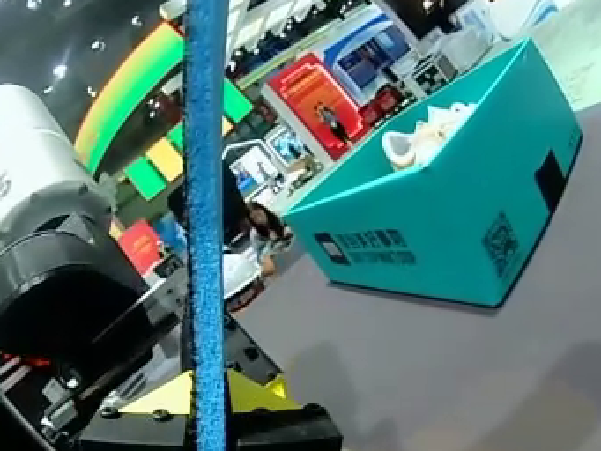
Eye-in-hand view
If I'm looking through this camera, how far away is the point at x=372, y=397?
Approx. 30.2 centimeters

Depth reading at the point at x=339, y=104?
Approx. 765.8 centimeters

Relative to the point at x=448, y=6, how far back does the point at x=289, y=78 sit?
Approx. 195.1 centimeters

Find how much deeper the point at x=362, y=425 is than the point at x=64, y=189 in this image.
Approx. 7.6 centimeters

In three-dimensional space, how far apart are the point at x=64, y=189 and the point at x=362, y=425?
Approx. 28.9 centimeters

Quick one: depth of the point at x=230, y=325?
Approx. 18.7 centimeters

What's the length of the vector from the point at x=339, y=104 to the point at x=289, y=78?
Approx. 118.0 centimeters

